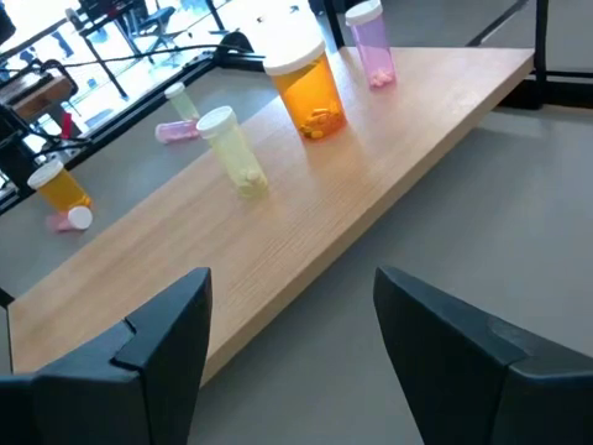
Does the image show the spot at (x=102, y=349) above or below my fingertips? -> In the image, the spot at (x=102, y=349) is below the fingertips.
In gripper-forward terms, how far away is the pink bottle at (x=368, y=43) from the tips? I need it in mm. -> Around 236 millimeters to go.
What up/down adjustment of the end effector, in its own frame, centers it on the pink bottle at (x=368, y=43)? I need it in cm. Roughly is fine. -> The up/down offset of the pink bottle at (x=368, y=43) from the tool axis, in the gripper's own frame, is 7 centimeters up.
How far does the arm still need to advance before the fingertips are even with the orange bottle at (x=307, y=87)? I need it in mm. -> 198 millimeters from the fingertips.
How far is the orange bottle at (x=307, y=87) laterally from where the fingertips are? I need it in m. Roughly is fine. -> About 0.02 meters to the right.
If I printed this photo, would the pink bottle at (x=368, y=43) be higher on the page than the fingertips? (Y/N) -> Y.
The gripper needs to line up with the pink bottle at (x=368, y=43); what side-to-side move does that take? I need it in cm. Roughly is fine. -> Roughly 7 centimeters to the right for the pink bottle at (x=368, y=43).
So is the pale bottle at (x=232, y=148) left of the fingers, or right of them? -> Easy: left.
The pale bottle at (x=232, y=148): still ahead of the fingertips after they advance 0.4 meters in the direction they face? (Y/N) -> N.
